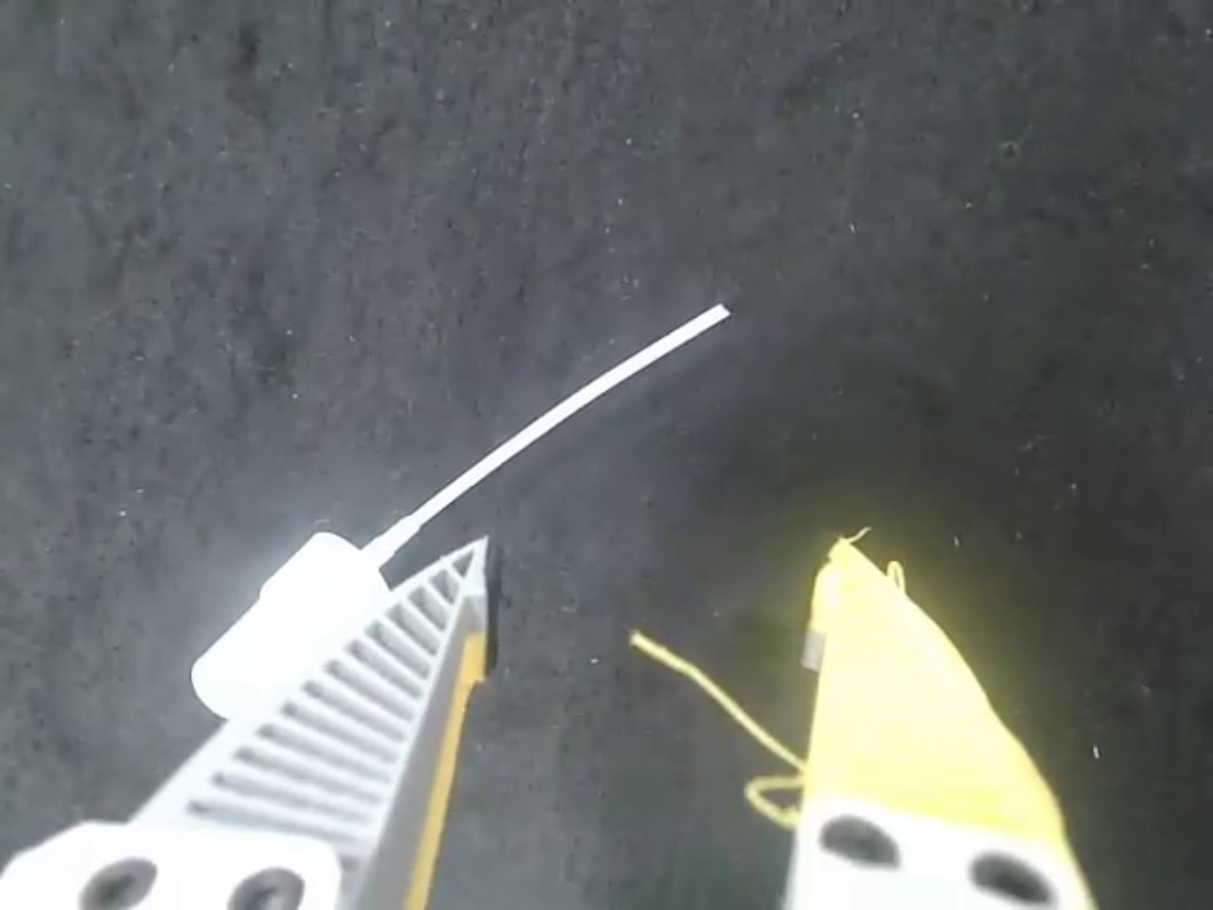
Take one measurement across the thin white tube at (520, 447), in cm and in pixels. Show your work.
Real size: about 9.8 cm
Endpoints: (369, 556), (717, 306)
Apparent size = sqrt((717 - 369)^2 + (556 - 306)^2) = 428 px
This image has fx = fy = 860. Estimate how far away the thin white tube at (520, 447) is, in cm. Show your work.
Depth = focal length * real size / apparent size = 860 * 9.8 / 428 = 19.7 cm
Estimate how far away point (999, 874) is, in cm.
7.2
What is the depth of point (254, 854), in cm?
7.2
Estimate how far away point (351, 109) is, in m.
0.19
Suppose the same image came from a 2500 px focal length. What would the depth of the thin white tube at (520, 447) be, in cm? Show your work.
Depth = focal length * real size / apparent size = 2500 * 9.8 / 428 = 57.2 cm
